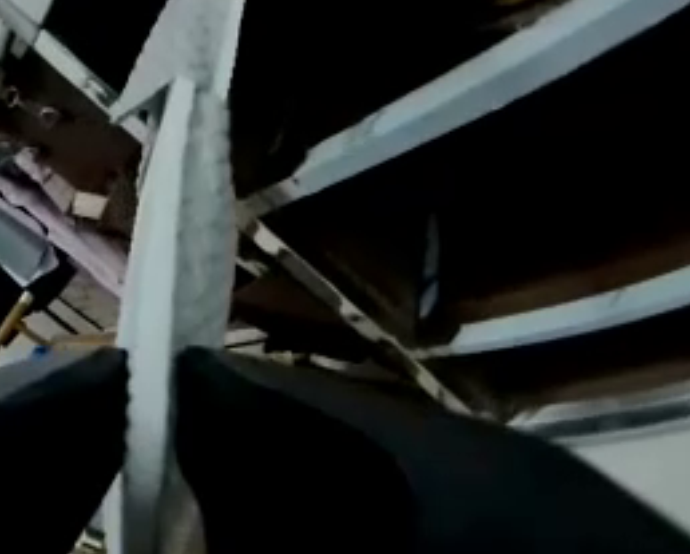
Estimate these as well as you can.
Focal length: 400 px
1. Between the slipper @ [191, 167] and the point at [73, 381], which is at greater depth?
The slipper @ [191, 167]
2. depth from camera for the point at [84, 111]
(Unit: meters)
Approximately 0.299 m
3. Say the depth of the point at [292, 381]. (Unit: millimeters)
Approximately 90 mm
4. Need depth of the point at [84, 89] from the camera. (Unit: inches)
Approximately 9.3 in
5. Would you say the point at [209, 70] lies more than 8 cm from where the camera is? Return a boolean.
True
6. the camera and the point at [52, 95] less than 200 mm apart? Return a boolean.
False
